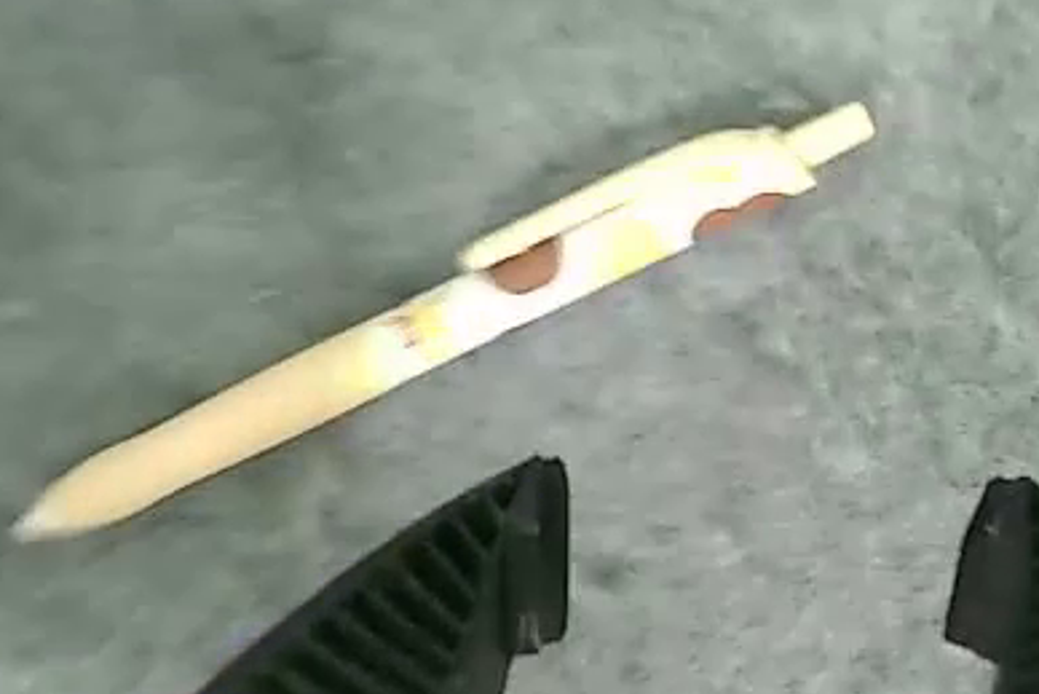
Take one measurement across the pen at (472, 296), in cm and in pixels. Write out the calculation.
Physical size: about 15.2 cm
Endpoints: (22, 515), (862, 107)
Size in pixels = sqrt((862 - 22)^2 + (515 - 107)^2) = 934 px
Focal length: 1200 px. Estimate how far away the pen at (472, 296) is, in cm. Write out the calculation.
Depth = focal length * physical size / size in pixels = 1200 * 15.2 / 934 = 19.5 cm
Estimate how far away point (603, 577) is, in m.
0.209
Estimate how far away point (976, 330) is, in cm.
19.0
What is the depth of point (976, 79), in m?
0.174
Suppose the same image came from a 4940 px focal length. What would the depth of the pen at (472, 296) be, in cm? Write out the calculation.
Depth = focal length * physical size / size in pixels = 4940 * 15.2 / 934 = 80.4 cm
